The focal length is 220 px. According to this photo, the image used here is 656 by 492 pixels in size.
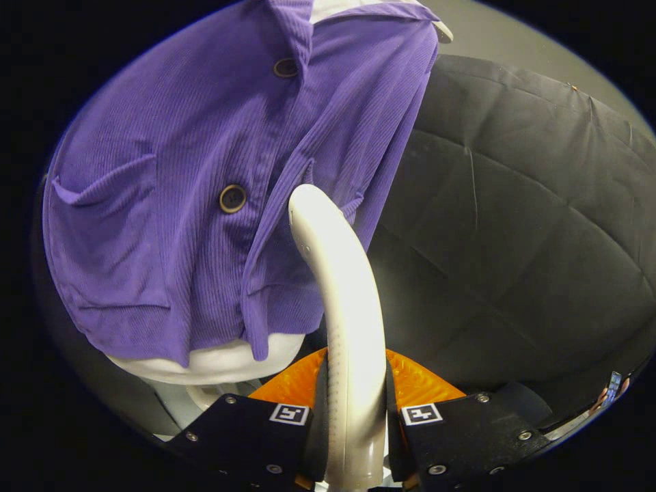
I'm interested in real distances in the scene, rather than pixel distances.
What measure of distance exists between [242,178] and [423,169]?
57.5 centimetres

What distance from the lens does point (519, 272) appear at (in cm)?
38.6

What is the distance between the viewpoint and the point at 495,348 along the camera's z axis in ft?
1.380

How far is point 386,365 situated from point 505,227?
20.19 inches

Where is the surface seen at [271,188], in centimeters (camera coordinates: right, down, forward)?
(-3.5, -4.0, 13.2)

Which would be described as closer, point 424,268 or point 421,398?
point 421,398

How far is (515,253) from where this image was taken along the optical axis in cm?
39.5

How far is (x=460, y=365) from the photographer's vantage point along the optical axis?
0.488m

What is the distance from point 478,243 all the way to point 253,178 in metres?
0.536

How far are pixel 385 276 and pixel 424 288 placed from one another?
135 millimetres

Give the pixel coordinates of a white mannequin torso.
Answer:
[213,361]

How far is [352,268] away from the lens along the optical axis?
0.365ft

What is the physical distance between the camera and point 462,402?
0.173ft

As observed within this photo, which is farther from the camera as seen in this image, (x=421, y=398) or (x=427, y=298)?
(x=427, y=298)

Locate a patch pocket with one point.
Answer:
(107, 198)

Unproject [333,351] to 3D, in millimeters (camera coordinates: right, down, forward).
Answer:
(1, 61, 103)

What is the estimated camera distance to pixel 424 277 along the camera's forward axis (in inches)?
22.64

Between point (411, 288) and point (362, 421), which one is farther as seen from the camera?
point (411, 288)

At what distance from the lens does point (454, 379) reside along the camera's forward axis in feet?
1.622
